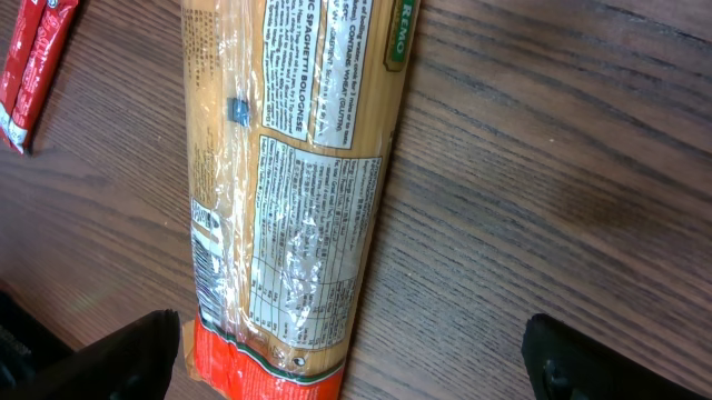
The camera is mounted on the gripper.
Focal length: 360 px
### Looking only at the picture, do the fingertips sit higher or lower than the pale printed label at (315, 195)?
lower

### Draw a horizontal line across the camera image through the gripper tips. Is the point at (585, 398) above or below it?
below

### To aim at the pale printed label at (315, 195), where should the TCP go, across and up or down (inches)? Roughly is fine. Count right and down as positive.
+0, -1

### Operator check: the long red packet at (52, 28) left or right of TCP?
left

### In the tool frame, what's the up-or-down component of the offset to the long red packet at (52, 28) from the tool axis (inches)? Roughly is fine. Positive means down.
-3

